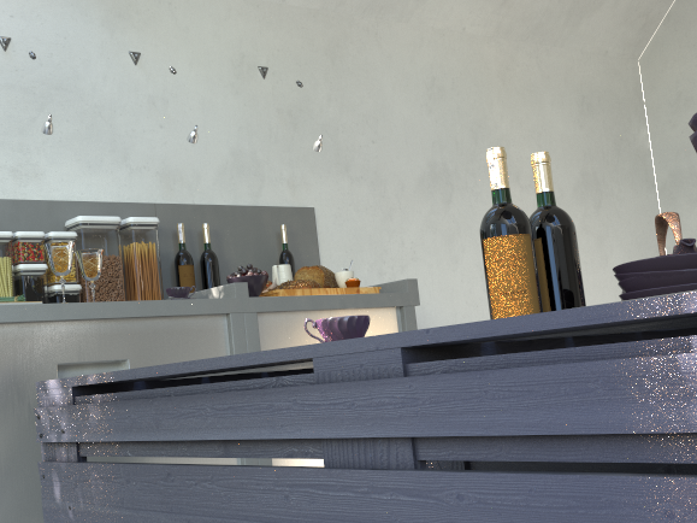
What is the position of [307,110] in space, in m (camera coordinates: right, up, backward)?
(-0.17, 0.64, -4.51)

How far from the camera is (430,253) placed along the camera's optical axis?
4839 millimetres

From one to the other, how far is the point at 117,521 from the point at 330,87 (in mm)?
3460

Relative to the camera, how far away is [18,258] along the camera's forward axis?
3.43 m

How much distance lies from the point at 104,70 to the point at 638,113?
10.7ft

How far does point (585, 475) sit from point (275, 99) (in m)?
3.75

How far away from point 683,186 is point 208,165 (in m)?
2.91

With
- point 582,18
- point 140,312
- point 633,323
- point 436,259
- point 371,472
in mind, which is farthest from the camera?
point 582,18

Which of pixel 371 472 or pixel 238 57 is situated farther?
pixel 238 57

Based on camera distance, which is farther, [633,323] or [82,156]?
[82,156]

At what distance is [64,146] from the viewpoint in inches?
147

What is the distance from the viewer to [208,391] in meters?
1.19

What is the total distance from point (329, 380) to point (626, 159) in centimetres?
513

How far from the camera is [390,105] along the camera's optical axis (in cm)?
482

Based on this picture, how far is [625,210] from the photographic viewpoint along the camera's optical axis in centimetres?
580

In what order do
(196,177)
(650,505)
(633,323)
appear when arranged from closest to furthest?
1. (650,505)
2. (633,323)
3. (196,177)

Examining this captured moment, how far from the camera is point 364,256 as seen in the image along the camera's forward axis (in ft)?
15.0

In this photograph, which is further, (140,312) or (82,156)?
(82,156)

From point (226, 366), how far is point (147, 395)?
20cm

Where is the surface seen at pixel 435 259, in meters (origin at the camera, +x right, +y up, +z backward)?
(0.38, 0.01, -4.85)

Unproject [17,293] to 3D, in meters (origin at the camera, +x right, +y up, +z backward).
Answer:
(-1.12, -0.11, -3.44)

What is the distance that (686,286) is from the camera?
5.35 feet

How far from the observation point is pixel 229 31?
14.1 feet
